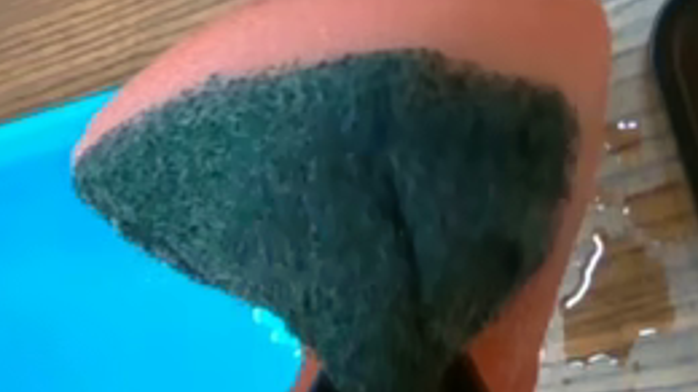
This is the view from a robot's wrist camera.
- Work out how far the dark sponge is from the camera's viewpoint.
- 8.4 centimeters.
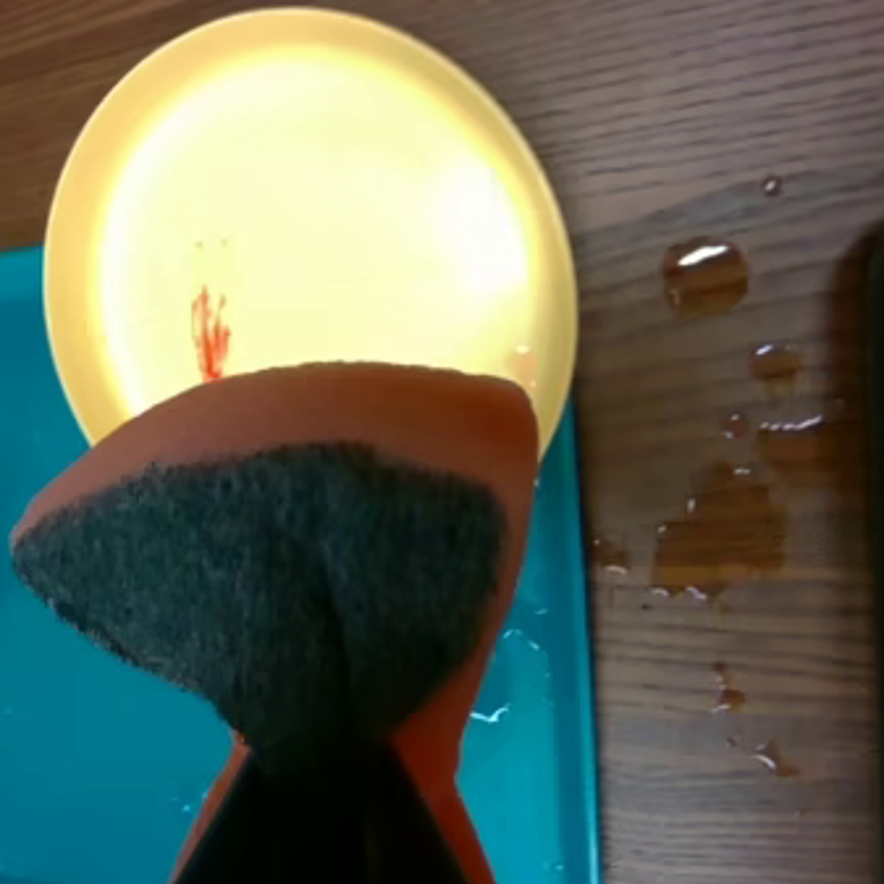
- Work out how far the top plate at pixel (x=308, y=219) is from the camera's viewpoint.
- 28.7 centimeters.
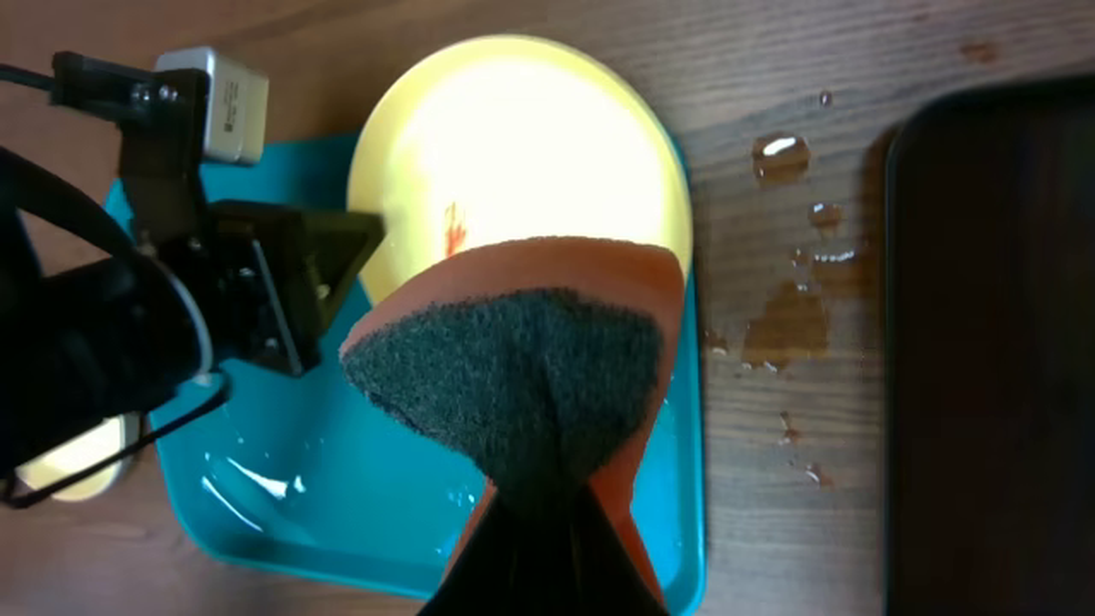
- Work out how far the dark sponge is from the camera's viewpoint.
- 8.2 centimeters.
